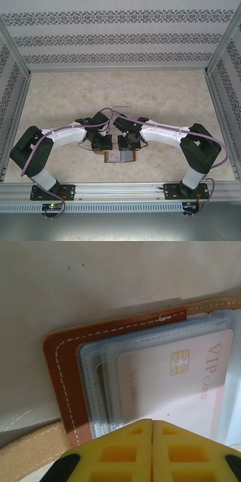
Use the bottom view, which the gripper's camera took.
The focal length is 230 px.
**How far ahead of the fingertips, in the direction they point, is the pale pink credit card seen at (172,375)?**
1.3 centimetres

